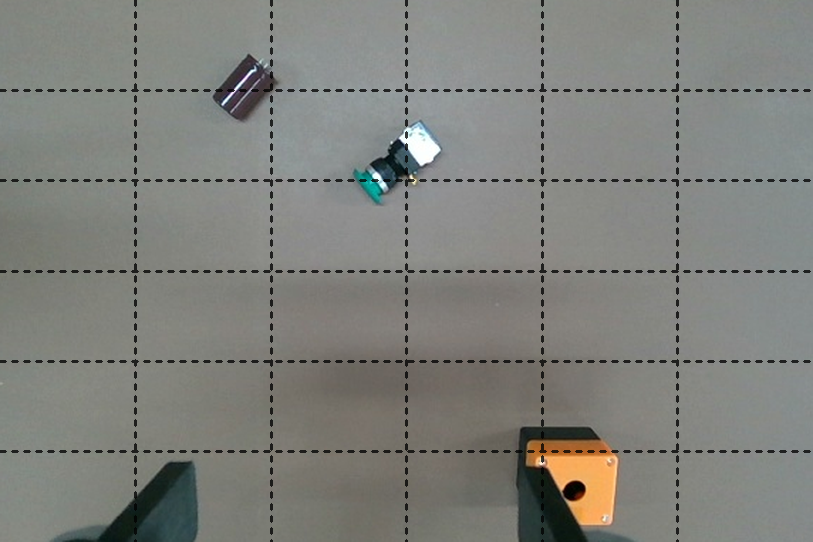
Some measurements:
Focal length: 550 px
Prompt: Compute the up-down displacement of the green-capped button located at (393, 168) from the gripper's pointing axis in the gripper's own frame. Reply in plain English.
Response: Approximately 118 mm up.

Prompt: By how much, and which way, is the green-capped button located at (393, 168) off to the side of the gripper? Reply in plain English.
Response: 9 mm to the right, more or less.

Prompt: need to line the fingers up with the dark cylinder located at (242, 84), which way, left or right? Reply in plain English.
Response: Left, no doubt.

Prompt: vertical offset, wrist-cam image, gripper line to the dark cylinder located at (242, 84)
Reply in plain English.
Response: 190 mm up.

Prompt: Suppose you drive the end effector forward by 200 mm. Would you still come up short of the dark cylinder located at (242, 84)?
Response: yes

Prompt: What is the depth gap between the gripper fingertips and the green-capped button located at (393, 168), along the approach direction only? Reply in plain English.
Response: Approximately 352 mm.

